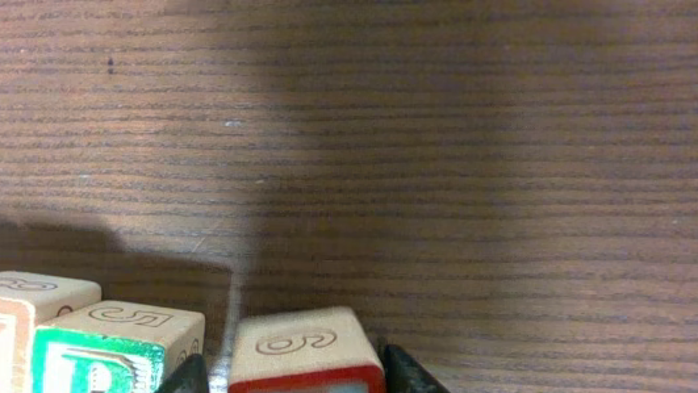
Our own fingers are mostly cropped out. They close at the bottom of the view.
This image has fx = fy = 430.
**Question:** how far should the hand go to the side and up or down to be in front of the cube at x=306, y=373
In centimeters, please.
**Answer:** Correction is 0.4 cm right and 1.2 cm up.

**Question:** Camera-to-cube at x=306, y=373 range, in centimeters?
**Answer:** The cube at x=306, y=373 sits about 8.3 cm away.

